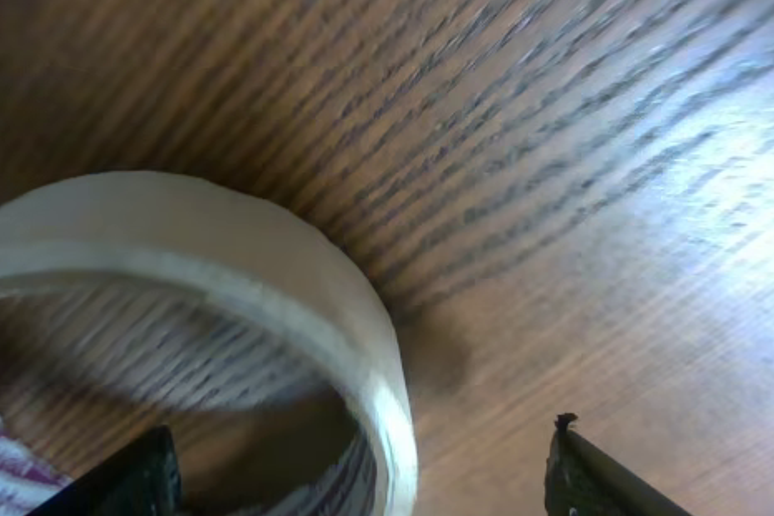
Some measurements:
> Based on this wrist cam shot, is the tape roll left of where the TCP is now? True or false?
True.
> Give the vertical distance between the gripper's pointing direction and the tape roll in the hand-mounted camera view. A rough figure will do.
Up 5 centimeters.
